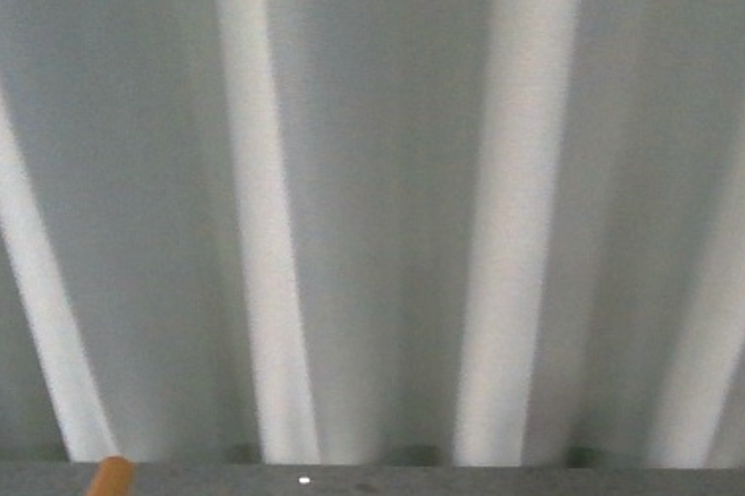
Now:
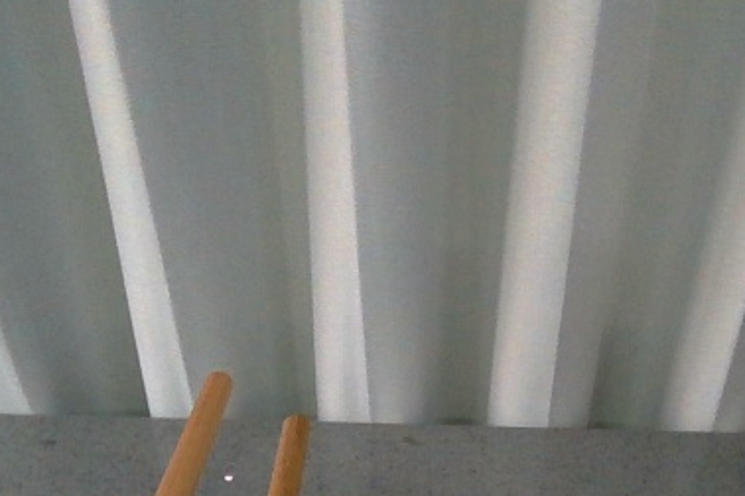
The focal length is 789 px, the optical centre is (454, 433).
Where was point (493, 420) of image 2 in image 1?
[460, 457]
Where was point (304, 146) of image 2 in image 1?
[230, 156]
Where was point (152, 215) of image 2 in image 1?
[49, 241]
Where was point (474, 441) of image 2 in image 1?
[436, 487]
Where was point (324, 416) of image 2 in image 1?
[267, 457]
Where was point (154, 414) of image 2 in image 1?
[73, 457]
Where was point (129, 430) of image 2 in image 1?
[41, 479]
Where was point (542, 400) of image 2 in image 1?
[515, 435]
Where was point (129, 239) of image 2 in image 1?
[24, 268]
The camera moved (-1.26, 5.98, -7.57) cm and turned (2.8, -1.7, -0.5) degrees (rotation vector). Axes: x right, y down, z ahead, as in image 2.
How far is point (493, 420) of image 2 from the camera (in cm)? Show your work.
Match in image 1: (460, 457)
Lens distortion: small
With the camera's turn undone = (460, 457) rotated by (-2.8, 1.7, 0.5) degrees = (483, 496)
Shift in y = 496 - 420 = 76 px
Pixels from centre = 496 - 433 = 63 px
Depth = (focal length * move down - pixels from centre * move ahead) / shift = (789 * 5.98 - 63 * (-7.57)) / 76 = (4718.22 - (-476.91)) / 76 = 5195.13 / 76 = 68.4 cm
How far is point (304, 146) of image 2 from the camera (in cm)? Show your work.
Match in image 1: (230, 156)
Lens distortion: small
With the camera's turn undone = (230, 156) rotated by (-2.8, 1.7, 0.5) degrees = (261, 199)
Shift in y = 199 - 146 = 53 px
Pixels from centre = 199 - 433 = -234 px
Depth = (focal length * move down - pixels from centre * move ahead) / shift = (789 * 5.98 - (-234) * (-7.57)) / 53 = (4718.22 - 1771.38) / 53 = 2946.84 / 53 = 55.6 cm
